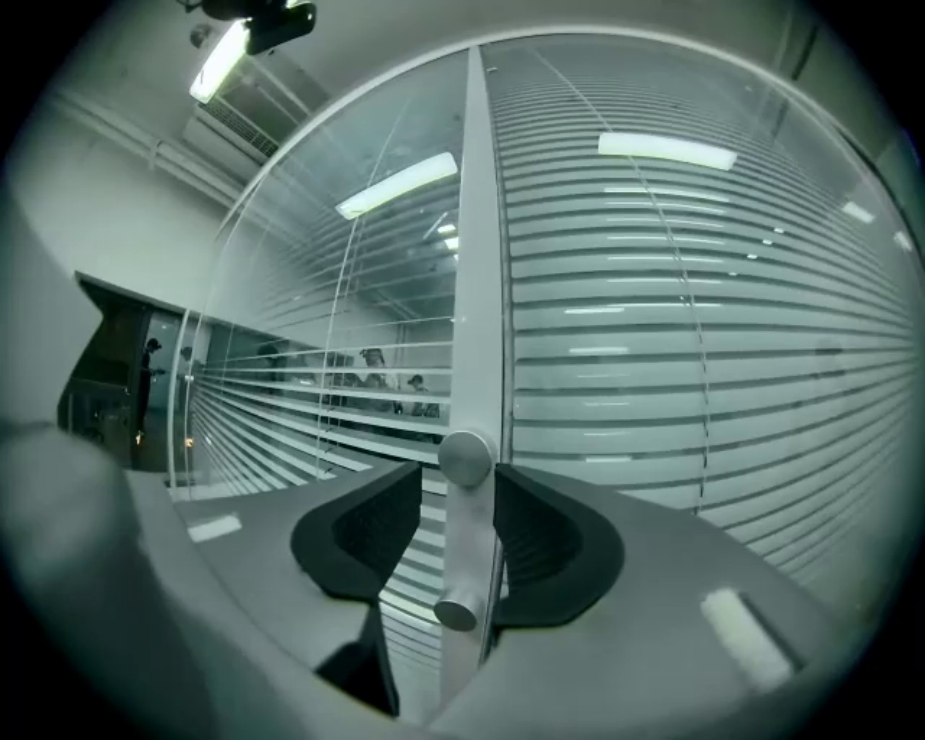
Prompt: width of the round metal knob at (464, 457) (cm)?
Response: 2.9

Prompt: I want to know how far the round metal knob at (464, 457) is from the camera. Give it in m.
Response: 0.112

